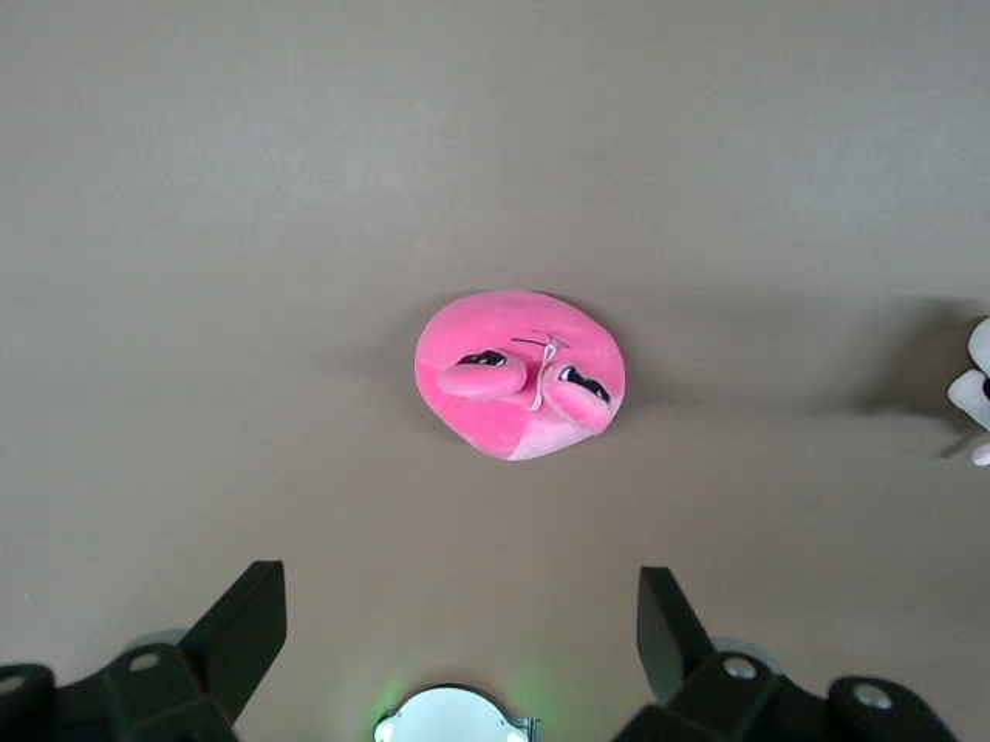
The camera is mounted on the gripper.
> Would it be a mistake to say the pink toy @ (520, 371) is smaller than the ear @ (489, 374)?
yes
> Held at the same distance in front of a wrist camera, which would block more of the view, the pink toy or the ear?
the pink toy
